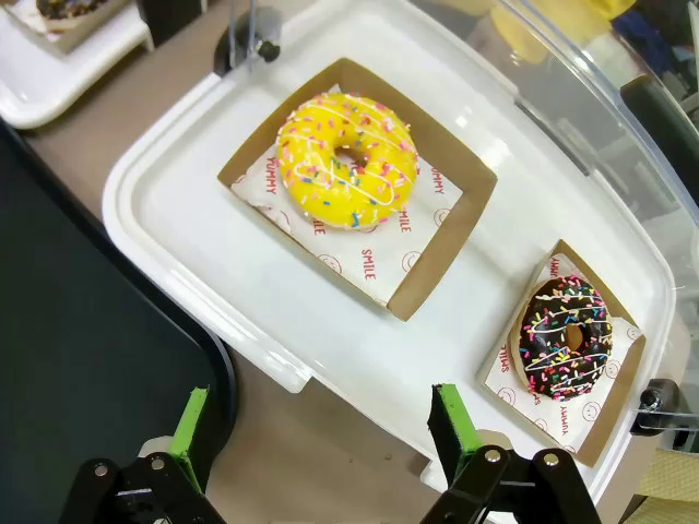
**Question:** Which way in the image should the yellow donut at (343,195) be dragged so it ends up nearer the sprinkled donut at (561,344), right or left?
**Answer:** right

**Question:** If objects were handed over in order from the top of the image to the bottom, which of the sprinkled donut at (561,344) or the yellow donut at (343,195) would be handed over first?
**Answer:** the yellow donut

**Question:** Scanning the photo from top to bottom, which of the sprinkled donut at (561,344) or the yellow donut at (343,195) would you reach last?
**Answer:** the sprinkled donut

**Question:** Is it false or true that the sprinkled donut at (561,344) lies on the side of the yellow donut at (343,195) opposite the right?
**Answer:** false

